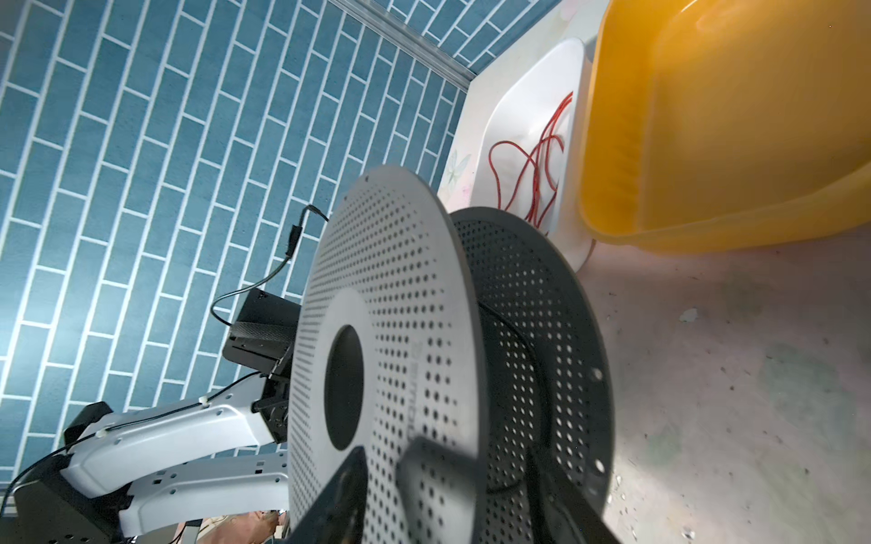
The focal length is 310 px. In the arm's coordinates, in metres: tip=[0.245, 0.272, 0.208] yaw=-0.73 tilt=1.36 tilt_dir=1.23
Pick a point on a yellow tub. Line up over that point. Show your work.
Yellow tub: at (727, 140)
Where the gripper would land: (439, 460)
Offset right in the image ≈ 0.097 m
Offset up in the image ≈ 0.193 m
Image right, in the arm's axes = (cos(yaw), sin(yaw)) = (cos(-0.73), sin(-0.73)) = (0.745, -0.667)
Image up, in the arm's axes = (-sin(yaw), cos(yaw)) = (0.667, 0.745)
Move = offset right * image right + offset up * image up = 0.097 * (0.745, -0.667) + 0.193 * (0.667, 0.745) = (0.201, 0.079) m
New position = tip + move = (0.245, 0.272) + (0.201, 0.079) = (0.446, 0.351) m
Distance to move = sqrt(0.201^2 + 0.079^2) = 0.216 m
Already lined up (within 0.02 m)? 0.216 >= 0.02, so no
